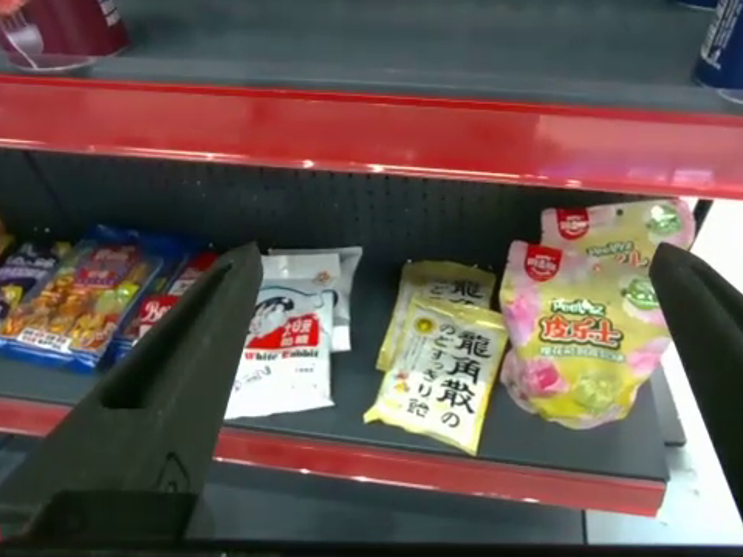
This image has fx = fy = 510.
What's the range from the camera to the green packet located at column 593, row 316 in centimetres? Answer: 50.0
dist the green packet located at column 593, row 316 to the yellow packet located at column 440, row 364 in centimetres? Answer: 19.5
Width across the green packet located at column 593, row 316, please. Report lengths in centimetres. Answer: 15.6
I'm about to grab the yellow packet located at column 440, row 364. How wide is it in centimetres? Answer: 11.5
